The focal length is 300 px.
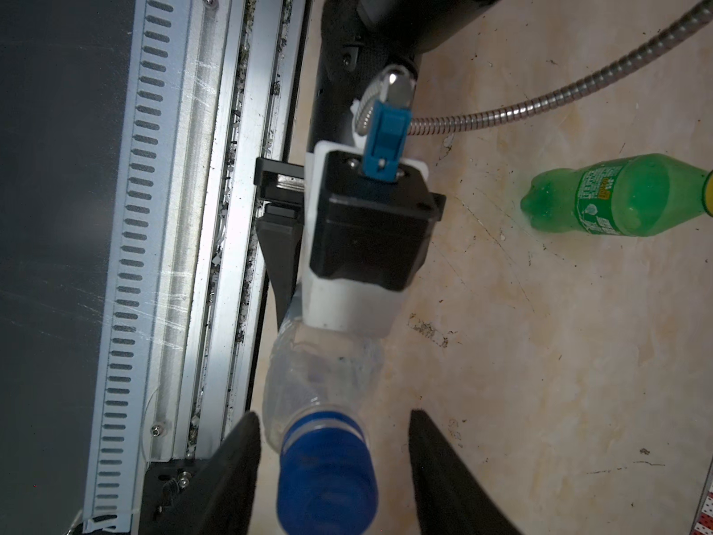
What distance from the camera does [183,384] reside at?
0.905 feet

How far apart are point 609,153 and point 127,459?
60.2 cm

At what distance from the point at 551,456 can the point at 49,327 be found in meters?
0.579

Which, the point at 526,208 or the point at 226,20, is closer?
the point at 226,20

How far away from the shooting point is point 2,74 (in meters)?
0.205

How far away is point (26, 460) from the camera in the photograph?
24.7 cm

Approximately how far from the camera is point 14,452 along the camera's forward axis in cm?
24.4

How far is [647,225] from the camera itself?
25.1 cm

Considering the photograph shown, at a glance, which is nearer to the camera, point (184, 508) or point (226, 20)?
point (184, 508)

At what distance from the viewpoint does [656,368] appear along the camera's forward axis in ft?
1.470

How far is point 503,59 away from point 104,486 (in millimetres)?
556

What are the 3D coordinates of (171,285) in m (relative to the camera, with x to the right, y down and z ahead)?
(-0.169, 0.015, 0.260)

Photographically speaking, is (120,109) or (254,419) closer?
(254,419)

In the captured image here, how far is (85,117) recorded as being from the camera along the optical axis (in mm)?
224

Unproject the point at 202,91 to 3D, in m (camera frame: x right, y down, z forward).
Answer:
(-0.132, -0.140, 0.245)

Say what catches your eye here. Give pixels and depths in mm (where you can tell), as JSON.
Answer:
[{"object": "aluminium rail", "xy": [192, 231], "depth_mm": 259}, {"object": "small clear plastic bottle", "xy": [321, 370]}, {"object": "blue round plastic screw cap", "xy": [326, 476]}]

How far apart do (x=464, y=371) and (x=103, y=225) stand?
388 millimetres

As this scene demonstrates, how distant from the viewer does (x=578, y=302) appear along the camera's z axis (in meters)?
0.393
